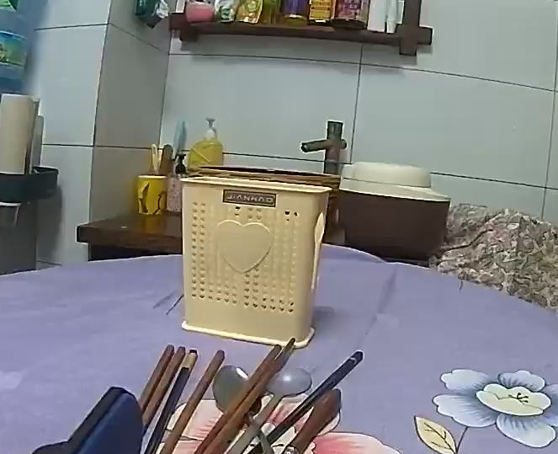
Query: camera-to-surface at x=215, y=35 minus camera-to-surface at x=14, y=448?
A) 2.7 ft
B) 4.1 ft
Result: B)
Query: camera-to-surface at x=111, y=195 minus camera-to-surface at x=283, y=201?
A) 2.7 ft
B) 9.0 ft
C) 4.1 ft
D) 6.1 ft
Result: A)
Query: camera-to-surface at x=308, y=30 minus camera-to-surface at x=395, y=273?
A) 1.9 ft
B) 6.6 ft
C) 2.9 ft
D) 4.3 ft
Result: A)
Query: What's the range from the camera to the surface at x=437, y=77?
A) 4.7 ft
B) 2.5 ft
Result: A)
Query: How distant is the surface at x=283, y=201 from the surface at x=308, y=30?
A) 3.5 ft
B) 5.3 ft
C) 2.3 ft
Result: A)
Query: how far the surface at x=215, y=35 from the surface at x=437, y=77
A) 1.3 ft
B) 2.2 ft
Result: B)
